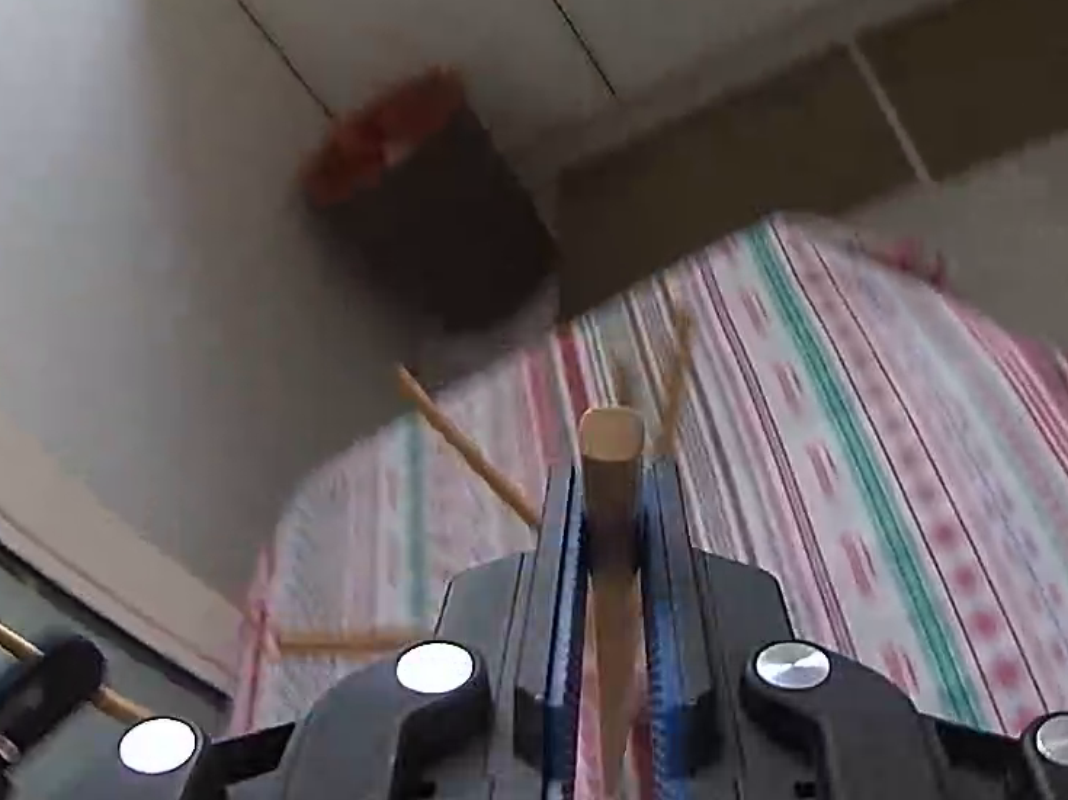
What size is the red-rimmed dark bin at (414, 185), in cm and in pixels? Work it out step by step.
Actual size: about 37.0 cm
Edge pixels: (365, 108), (493, 322)
Size in the image = sqrt((493 - 365)^2 + (322 - 108)^2) = 249 px
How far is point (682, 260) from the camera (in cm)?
115.7
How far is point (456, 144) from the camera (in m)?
1.117
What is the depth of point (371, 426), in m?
1.148
